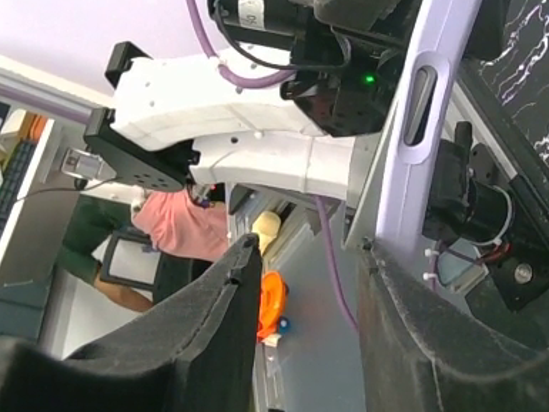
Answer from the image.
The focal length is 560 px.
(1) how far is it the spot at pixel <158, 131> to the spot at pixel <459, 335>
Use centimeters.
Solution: 40.2
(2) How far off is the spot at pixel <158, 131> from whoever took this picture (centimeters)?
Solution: 45.6
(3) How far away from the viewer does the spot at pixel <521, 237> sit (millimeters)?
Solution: 545
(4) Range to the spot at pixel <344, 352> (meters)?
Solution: 0.765
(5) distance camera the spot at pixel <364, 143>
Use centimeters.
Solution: 50.2
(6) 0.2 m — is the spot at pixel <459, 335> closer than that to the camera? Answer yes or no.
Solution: yes
